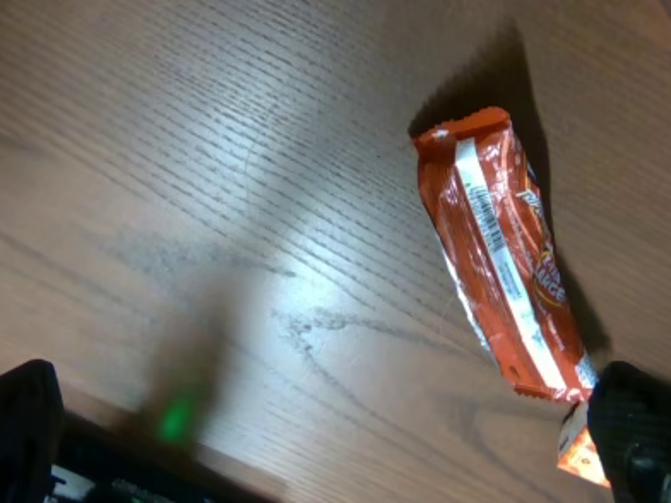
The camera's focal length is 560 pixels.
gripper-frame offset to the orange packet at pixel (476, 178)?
6.5 centimetres right, 2.4 centimetres down, 14.2 centimetres forward
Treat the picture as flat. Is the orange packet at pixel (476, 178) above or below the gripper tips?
above
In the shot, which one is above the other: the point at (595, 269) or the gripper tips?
the point at (595, 269)
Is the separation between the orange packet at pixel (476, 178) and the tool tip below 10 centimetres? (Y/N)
N
